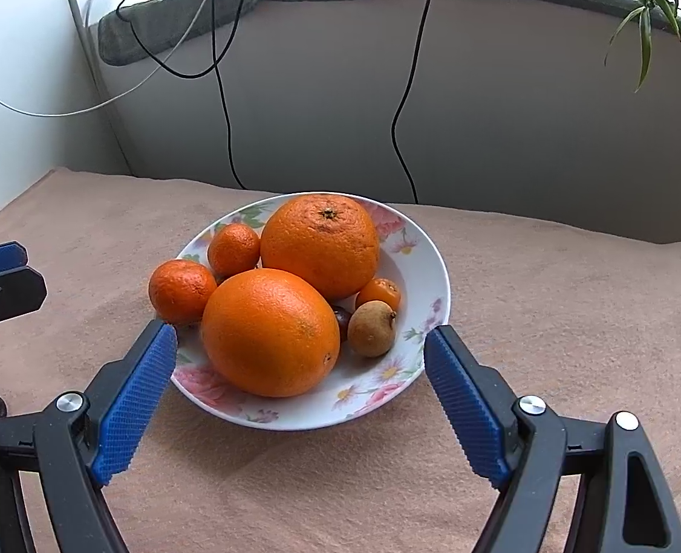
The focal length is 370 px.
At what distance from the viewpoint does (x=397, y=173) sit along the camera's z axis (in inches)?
17.42

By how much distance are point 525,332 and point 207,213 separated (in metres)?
0.28

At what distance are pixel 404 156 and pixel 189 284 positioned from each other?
315 millimetres

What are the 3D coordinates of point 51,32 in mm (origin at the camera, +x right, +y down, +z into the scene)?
(-434, -360, 342)

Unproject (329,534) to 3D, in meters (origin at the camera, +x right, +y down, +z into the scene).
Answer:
(-0.001, 0.128, 0.151)

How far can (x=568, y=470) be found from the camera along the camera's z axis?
0.222 ft

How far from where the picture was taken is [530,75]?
1.027ft

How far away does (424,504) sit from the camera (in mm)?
159

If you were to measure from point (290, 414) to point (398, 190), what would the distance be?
13.86 inches

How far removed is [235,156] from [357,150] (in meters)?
0.18

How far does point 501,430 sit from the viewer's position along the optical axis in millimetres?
74

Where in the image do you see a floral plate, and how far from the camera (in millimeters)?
[427,270], 227 millimeters

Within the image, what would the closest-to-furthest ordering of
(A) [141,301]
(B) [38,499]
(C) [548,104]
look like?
(B) [38,499], (A) [141,301], (C) [548,104]

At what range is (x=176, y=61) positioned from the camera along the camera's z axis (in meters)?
0.40

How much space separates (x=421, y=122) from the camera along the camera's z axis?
38.7cm

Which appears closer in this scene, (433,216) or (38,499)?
(38,499)

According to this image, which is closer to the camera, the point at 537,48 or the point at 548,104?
the point at 537,48

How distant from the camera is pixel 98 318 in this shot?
0.814 feet
